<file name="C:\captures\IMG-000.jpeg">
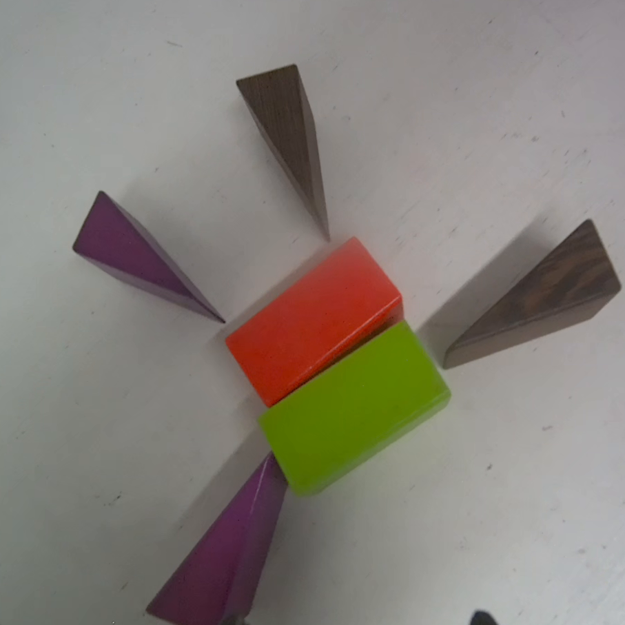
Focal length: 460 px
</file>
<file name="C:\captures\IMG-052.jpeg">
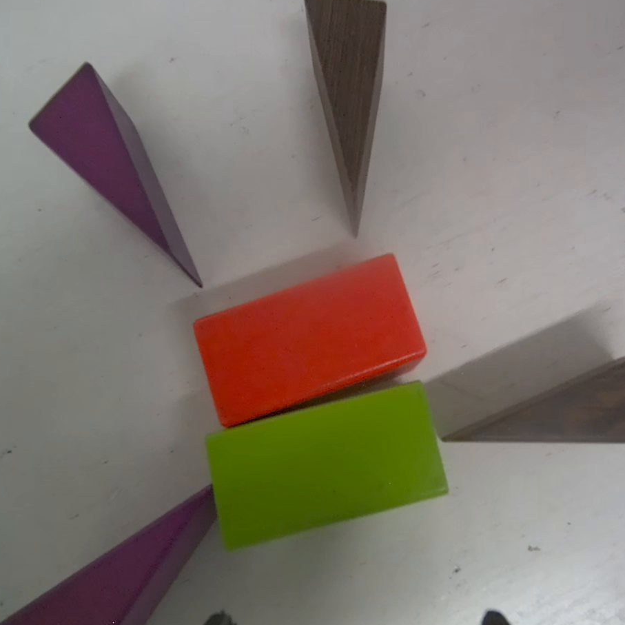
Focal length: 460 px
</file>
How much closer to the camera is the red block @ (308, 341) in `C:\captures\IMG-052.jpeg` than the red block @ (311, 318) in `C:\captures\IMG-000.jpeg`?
1.4 in
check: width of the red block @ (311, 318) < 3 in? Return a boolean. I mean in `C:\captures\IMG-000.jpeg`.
True
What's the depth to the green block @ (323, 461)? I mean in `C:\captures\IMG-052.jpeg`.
4.8 in
